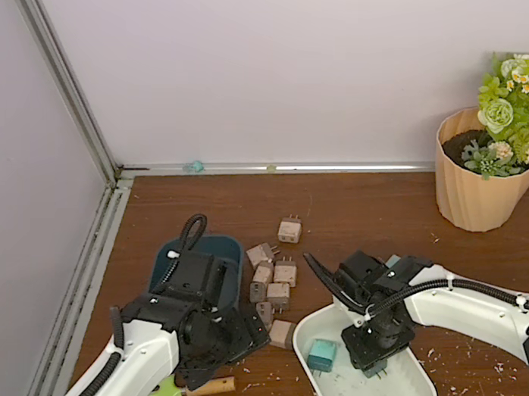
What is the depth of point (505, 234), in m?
1.119
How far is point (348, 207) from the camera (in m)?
1.171
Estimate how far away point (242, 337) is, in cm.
77.0
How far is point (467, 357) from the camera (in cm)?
94.7
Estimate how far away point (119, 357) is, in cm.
53.7
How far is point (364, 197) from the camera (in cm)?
118.3
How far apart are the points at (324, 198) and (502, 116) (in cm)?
41.7
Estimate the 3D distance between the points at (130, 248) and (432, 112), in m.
0.667
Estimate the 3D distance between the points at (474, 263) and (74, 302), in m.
0.789
